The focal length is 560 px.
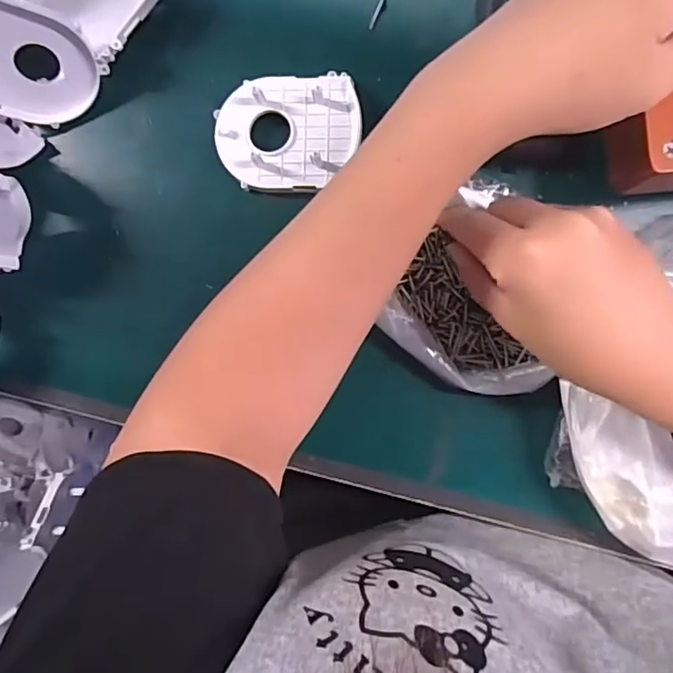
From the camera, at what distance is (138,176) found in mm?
326

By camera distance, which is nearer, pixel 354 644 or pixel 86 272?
pixel 354 644

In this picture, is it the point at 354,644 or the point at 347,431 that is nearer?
the point at 354,644

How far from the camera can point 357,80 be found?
0.308 m

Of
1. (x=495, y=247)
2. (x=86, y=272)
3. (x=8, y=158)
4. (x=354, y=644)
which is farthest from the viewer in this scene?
(x=86, y=272)

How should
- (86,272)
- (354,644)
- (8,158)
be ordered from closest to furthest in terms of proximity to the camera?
(354,644) → (8,158) → (86,272)

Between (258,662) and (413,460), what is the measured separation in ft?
0.495

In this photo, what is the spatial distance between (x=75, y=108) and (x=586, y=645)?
0.381m

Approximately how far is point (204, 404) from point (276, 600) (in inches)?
3.38

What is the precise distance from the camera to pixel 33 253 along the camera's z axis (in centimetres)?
32.8

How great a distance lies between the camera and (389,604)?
23.1cm

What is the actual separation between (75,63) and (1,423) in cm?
32.8

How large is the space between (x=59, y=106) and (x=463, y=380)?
11.05 inches

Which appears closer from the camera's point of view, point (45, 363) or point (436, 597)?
point (436, 597)

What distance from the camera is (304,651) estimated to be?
8.23 inches

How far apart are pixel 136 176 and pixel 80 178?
0.120 feet

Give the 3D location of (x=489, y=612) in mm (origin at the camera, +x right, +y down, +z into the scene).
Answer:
(63, 114, 247)

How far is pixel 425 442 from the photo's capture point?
323mm

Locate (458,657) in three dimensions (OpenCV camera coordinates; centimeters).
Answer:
(4.5, 11.8, 22.0)

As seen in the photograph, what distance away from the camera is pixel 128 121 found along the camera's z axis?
0.321 metres

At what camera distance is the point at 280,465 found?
0.909 feet

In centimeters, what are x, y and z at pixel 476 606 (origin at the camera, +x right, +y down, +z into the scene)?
(5.8, 11.2, 24.6)

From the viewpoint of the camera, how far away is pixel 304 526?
485 mm
